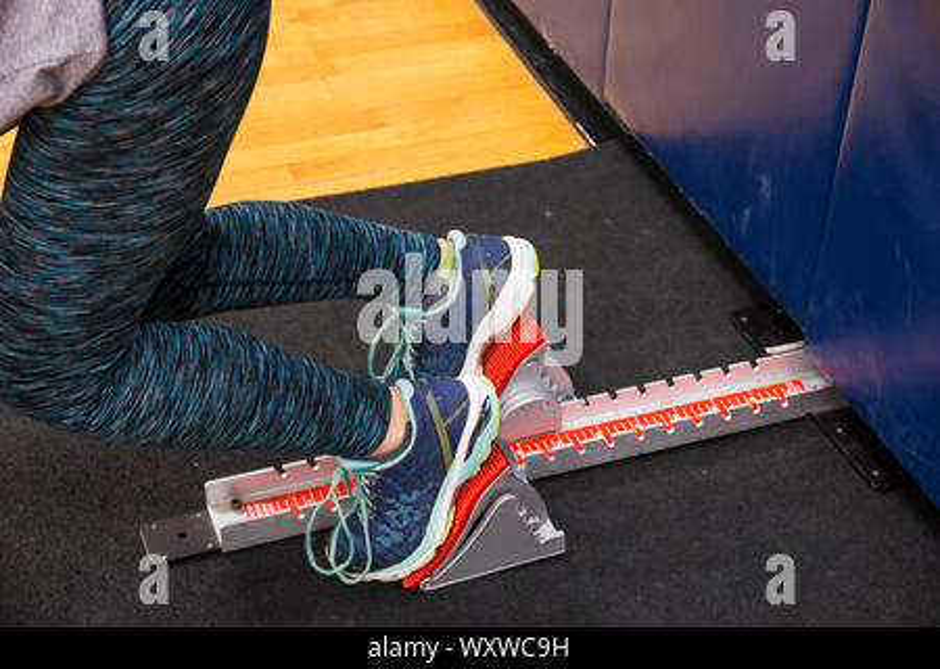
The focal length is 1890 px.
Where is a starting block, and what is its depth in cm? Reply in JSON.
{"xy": [517, 458], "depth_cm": 208.6}
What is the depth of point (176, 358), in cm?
174.7
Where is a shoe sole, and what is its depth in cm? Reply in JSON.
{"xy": [452, 479], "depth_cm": 191.3}
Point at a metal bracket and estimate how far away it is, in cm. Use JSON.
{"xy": [500, 534], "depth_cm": 196.0}
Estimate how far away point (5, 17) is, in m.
1.471
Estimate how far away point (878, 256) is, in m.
2.012
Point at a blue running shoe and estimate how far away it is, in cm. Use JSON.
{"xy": [410, 483], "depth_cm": 190.8}
